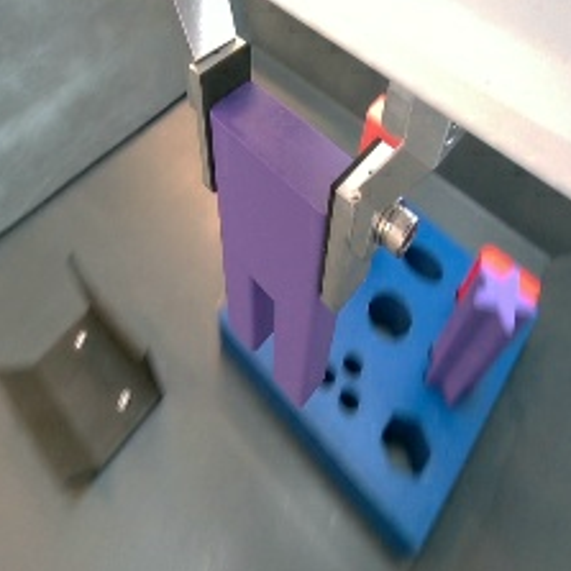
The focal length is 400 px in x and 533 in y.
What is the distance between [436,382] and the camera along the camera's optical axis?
14.35 inches

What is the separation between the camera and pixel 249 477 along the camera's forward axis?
1.218 ft

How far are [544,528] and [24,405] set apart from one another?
440 millimetres

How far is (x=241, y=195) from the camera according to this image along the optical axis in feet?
0.47

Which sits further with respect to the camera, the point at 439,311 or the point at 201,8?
the point at 439,311

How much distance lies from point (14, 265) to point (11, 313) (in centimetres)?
5.4

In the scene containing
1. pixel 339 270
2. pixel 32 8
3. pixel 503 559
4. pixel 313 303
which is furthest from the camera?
pixel 32 8

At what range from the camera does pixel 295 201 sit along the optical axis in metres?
0.12

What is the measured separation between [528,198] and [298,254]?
47.5 cm

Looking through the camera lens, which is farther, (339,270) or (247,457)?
(247,457)

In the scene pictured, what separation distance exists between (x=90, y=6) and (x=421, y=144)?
59.1 cm

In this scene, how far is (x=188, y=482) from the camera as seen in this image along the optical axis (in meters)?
0.36

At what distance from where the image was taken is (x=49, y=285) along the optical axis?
44.8 cm

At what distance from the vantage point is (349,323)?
0.39m

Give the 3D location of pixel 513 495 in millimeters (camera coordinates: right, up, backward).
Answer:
(188, -131, -336)

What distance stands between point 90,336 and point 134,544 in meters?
0.17

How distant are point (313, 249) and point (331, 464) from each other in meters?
0.27

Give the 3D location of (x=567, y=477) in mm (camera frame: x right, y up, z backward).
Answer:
(219, -113, -320)

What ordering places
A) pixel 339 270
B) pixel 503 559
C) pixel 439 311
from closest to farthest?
pixel 339 270, pixel 503 559, pixel 439 311

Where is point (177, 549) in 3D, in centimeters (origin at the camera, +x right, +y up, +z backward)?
(-9.4, -17.4, -34.0)

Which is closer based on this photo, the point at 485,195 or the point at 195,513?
the point at 195,513

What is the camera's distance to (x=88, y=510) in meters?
0.35

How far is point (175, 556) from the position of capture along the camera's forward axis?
13.27 inches
